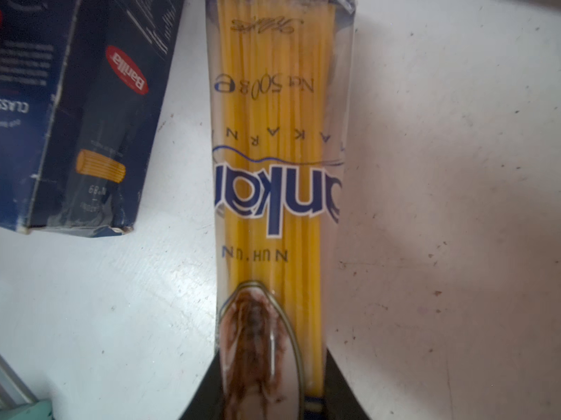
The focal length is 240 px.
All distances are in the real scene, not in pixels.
point-to-point distance point (x=400, y=246)–point (x=152, y=224): 0.168 m.
point (x=184, y=187) camera depth: 0.168 m.
camera range to point (x=40, y=275): 0.177 m.
estimated depth of point (x=152, y=224): 0.168 m.
d(point (x=86, y=203), point (x=40, y=275)): 0.099 m.
depth reading for point (x=115, y=289): 0.166 m.
point-to-point distance point (x=115, y=289)–point (x=184, y=187): 0.085 m.
